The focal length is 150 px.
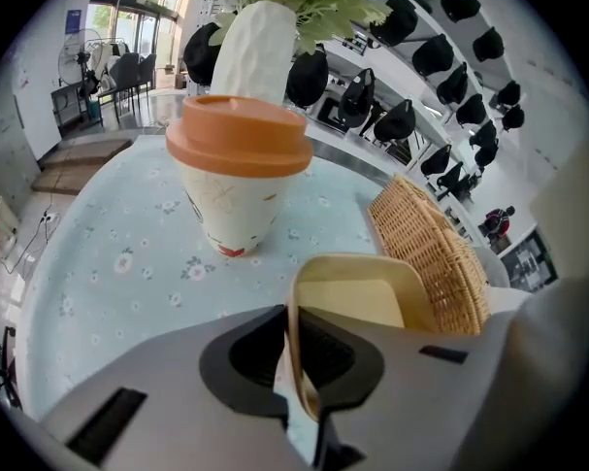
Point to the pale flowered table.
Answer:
(105,267)

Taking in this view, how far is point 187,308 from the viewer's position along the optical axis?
3.81 inches

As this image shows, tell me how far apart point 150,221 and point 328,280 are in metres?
0.20

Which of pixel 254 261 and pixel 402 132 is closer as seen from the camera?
pixel 254 261

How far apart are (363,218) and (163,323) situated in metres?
0.31

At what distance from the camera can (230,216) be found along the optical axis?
79 millimetres

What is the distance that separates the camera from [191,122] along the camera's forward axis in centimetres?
4.3

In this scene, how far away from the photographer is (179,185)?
0.531 feet

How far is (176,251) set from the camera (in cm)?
11.8

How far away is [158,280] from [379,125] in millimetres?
928

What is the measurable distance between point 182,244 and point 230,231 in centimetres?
7.5

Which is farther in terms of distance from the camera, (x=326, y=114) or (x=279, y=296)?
(x=326, y=114)

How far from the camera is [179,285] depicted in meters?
0.10

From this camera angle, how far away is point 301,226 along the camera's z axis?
193mm

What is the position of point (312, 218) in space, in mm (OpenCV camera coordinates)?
(27, -25, 211)

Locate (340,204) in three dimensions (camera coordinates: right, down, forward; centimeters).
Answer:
(8.3, -5.6, 25.7)

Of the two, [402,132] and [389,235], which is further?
[402,132]

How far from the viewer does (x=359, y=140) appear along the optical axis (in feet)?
2.81
